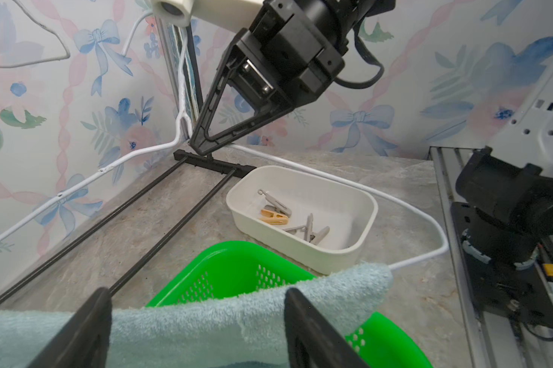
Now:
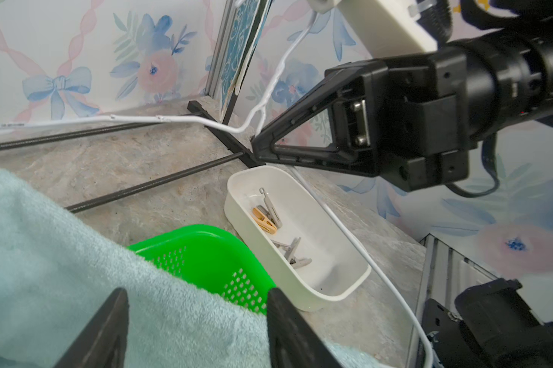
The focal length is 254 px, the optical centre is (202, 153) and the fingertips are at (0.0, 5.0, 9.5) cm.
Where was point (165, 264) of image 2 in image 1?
[196, 295]
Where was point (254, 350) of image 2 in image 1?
[265, 320]
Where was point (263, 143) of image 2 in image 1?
[199, 139]
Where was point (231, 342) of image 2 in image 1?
[241, 328]
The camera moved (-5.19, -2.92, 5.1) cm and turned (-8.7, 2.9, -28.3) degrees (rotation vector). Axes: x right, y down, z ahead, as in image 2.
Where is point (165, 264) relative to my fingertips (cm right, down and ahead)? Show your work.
Match in image 1: (196, 295)
Lens distortion: small, but non-square pixels can throw off triangulation
Estimated depth ≈ 31.0 cm
Right of the camera ≈ -4.5 cm
Down from the camera ≈ 12.7 cm
Offset = (right, down, depth) - fingertips = (-4.5, 12.7, 31.0) - (0.0, 5.0, 9.5) = (-4.5, 7.7, 21.5) cm
Is that point where the fingertips would close? no
